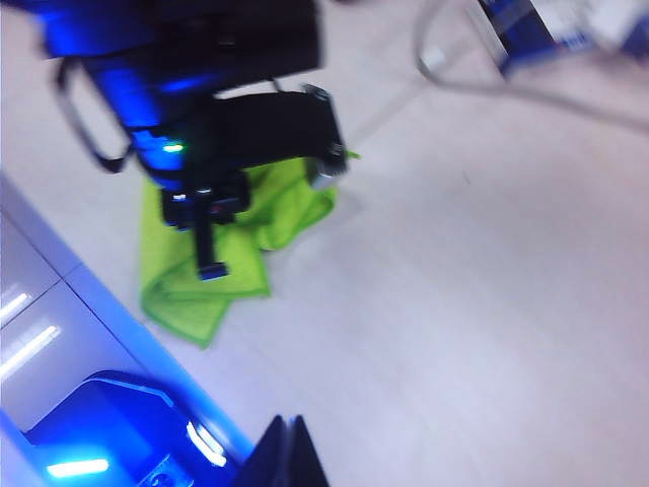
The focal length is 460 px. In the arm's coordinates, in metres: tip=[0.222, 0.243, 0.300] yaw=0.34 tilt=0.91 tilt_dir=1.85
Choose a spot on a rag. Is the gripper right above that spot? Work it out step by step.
Rag: pixel (188, 289)
Going straight down, the gripper lands at: (289, 416)
Error right in the image ≈ -0.084 m
Error up in the image ≈ 0.089 m
Image right, in the arm's axes = (cos(yaw), sin(yaw)) = (cos(0.34), sin(0.34)) = (0.943, 0.333)
Image up, in the arm's axes = (-sin(yaw), cos(yaw)) = (-0.333, 0.943)
Move = error right * image right + error up * image up = -0.084 * (0.943, 0.333) + 0.089 * (-0.333, 0.943) = (-0.109, 0.056) m
Goal = tip + move = (0.222, 0.243) + (-0.109, 0.056) = (0.113, 0.299) m
Distance to move = sqrt((-0.109)^2 + 0.056^2) = 0.123 m
Lined up (within 0.02 m)? 0.123 >= 0.02, so no
